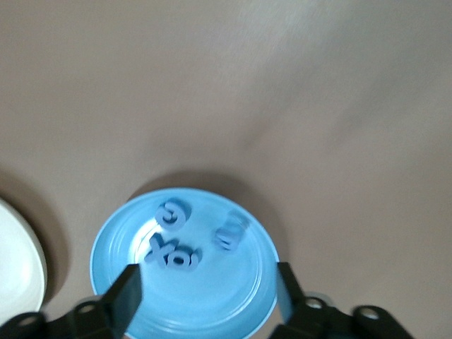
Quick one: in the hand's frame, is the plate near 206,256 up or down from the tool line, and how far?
down: 50 mm

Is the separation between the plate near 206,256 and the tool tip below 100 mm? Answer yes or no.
no

